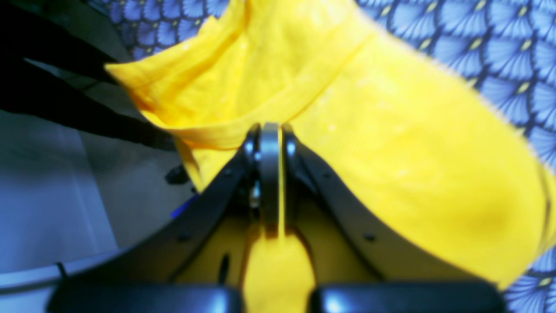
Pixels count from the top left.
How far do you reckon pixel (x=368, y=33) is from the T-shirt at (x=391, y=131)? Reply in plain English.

The estimated distance from the T-shirt at (x=391, y=131) to pixel (x=368, y=33) is 6.8 centimetres.

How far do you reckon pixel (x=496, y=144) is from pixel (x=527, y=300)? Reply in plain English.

The estimated distance from pixel (x=527, y=300) to pixel (x=496, y=144) is 8.3 centimetres.

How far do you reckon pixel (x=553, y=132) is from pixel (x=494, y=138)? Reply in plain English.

The estimated distance from pixel (x=494, y=138) to pixel (x=553, y=132) is 3.0 centimetres.

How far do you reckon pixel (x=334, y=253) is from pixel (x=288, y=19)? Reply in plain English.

The estimated distance from pixel (x=288, y=19) to pixel (x=334, y=253) is 16.5 centimetres.

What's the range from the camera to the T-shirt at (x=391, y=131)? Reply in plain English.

The depth at the T-shirt at (x=391, y=131) is 15.0 centimetres.

